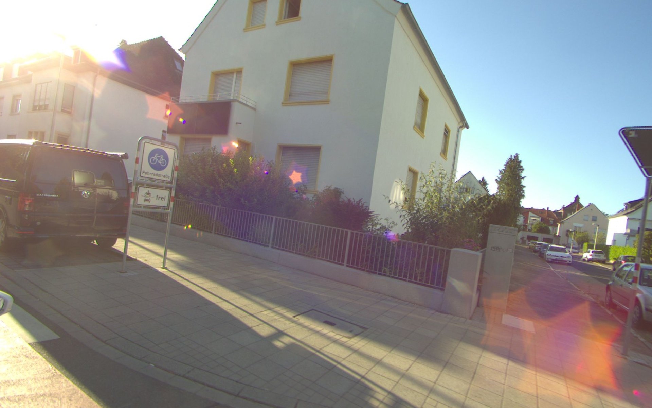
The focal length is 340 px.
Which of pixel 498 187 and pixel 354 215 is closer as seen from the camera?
pixel 354 215

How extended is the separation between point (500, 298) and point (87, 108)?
23423 millimetres

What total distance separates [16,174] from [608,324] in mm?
12123

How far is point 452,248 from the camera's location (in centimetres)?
629

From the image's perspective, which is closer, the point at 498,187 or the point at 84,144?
the point at 84,144

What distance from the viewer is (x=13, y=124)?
25.7 meters

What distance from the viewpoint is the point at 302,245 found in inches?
321

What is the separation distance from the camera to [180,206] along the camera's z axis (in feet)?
33.5

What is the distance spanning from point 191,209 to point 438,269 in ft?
23.8

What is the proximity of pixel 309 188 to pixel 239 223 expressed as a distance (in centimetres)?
328

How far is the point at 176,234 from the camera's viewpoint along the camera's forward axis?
998cm

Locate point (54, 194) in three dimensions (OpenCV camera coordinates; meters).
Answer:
(-4.73, -0.30, 5.80)

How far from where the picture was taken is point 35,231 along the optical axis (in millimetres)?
5601

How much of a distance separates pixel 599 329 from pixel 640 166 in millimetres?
3497

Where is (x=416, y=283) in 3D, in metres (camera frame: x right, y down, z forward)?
(1.70, 1.31, 6.45)

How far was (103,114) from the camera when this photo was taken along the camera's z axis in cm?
2070

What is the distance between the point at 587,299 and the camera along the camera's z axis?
10.7 metres

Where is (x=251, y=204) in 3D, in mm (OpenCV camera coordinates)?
(-2010, -214, 8810)

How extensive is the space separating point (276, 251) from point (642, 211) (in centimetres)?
6395

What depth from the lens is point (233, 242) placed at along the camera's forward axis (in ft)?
28.7

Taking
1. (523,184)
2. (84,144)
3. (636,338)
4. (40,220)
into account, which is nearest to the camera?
(40,220)

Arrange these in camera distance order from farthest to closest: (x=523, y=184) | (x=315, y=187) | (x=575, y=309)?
(x=523, y=184) > (x=315, y=187) > (x=575, y=309)

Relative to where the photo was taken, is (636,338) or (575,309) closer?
(636,338)
